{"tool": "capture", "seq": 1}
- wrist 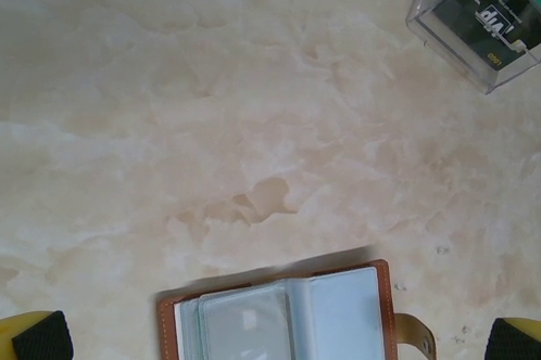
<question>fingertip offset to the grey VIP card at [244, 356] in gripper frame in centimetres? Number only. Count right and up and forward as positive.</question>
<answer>[-2.0, -13.2, 11.1]</answer>
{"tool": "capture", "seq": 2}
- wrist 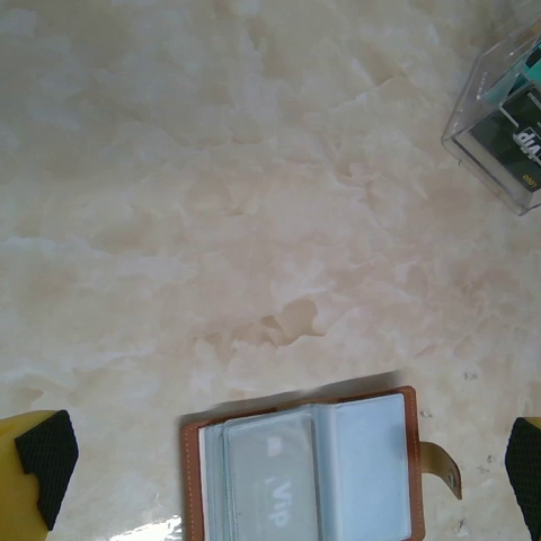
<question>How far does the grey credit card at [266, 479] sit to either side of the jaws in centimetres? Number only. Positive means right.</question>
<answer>-1.4</answer>
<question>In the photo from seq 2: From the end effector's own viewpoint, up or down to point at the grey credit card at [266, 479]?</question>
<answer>down</answer>
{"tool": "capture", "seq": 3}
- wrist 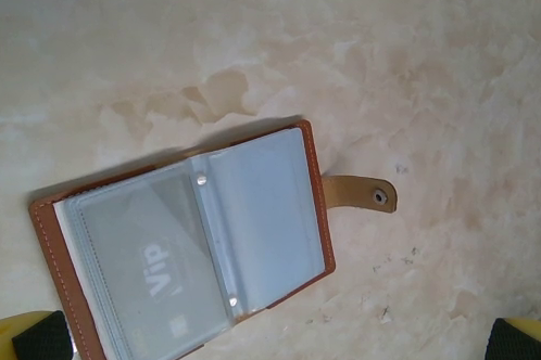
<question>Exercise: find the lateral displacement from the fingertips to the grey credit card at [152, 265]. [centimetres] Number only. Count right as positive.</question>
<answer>-6.1</answer>
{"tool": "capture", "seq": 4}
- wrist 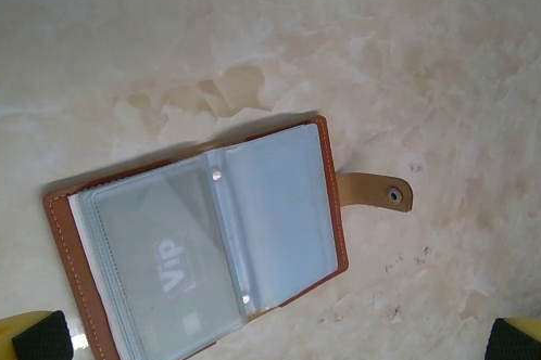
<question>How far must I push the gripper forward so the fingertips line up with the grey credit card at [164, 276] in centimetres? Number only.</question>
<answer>9.3</answer>
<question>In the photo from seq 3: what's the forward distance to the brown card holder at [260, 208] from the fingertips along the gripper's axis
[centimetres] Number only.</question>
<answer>14.0</answer>
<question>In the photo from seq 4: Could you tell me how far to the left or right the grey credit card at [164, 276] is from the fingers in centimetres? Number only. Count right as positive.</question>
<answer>-5.4</answer>
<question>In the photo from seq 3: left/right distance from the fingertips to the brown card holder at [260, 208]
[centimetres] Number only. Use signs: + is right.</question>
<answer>-1.0</answer>
